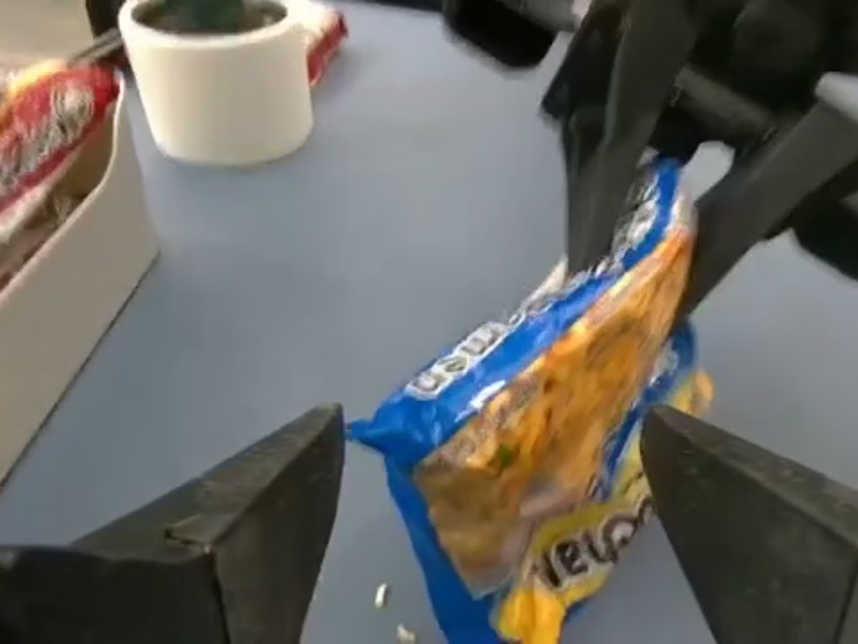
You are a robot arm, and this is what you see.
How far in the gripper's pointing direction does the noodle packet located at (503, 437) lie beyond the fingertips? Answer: 1.1 centimetres
